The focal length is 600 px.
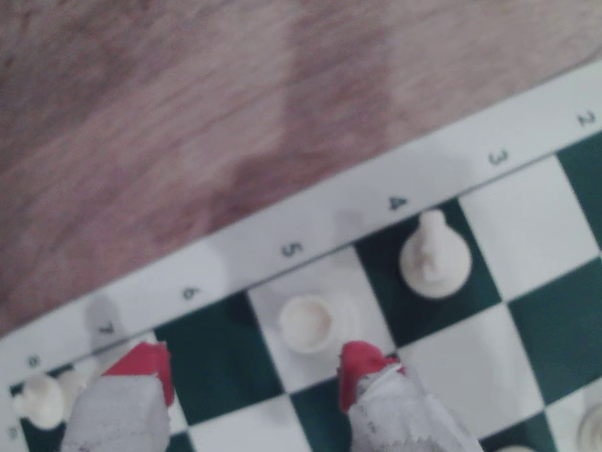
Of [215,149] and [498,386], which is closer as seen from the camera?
[498,386]

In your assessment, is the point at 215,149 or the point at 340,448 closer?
the point at 340,448

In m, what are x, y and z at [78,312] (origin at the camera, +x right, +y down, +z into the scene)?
(-0.084, 0.033, 0.210)

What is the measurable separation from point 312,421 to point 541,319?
8.1 cm

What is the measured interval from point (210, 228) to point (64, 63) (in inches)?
4.36

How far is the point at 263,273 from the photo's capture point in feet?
0.647

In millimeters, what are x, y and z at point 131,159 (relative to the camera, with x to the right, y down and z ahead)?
(-65, -26, 219)

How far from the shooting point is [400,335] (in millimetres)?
182

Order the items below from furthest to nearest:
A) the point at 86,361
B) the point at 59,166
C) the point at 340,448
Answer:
the point at 59,166 > the point at 86,361 > the point at 340,448

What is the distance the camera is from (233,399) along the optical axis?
19.0 centimetres

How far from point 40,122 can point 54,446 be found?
139 mm

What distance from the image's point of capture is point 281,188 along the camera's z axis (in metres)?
0.203

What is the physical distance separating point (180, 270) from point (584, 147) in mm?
148

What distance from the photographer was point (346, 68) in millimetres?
207

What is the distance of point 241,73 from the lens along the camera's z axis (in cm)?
21.6

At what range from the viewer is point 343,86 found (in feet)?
0.676

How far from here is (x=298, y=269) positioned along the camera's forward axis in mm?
195

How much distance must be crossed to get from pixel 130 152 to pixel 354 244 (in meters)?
0.094

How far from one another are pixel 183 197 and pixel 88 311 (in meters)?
0.056

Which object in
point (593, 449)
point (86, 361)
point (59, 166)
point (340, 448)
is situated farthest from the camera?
point (59, 166)

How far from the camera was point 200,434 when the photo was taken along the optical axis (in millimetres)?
189

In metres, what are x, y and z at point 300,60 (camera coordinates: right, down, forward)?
(0.000, -0.061, 0.212)

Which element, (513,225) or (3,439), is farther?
(3,439)
